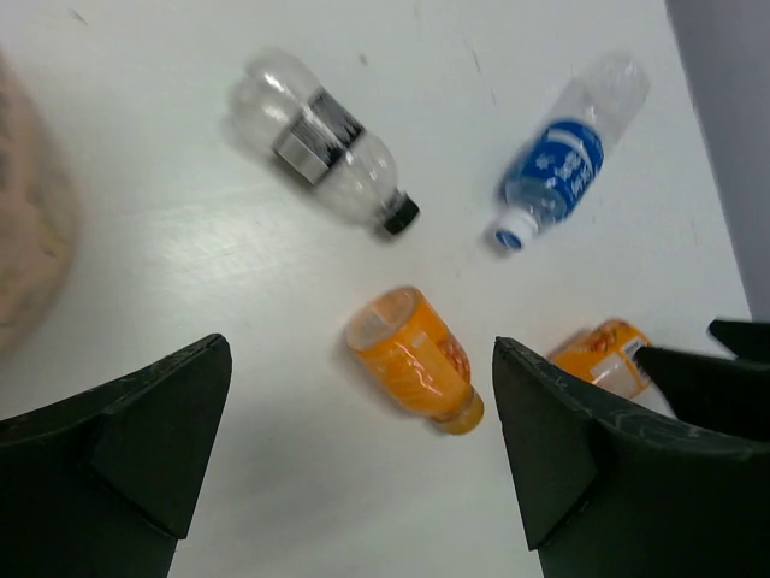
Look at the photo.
Input: If a detector's box for the stubby orange bottle at x=400, y=337 landed squarely on the blue-labelled bottle at x=544, y=187, is the box displaced to the right or left of where it belongs?
Output: right
Input: Turned a quarter turn clockwise, would the stubby orange bottle at x=400, y=337 sit above the blue-labelled bottle at x=544, y=187 in the picture?
Output: yes
Input: From the camera's view, to which side is the white cap at x=517, y=228 displaced from the gripper, left or right?
Output: right
